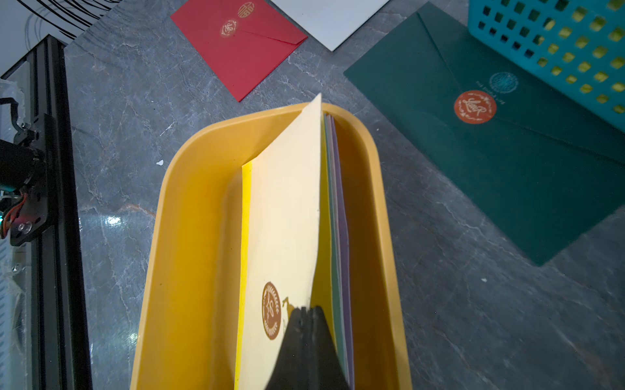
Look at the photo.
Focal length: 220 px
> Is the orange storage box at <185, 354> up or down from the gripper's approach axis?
Move the gripper down.
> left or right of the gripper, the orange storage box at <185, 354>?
The answer is left.
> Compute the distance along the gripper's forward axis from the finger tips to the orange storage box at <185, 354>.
It's 33 mm.
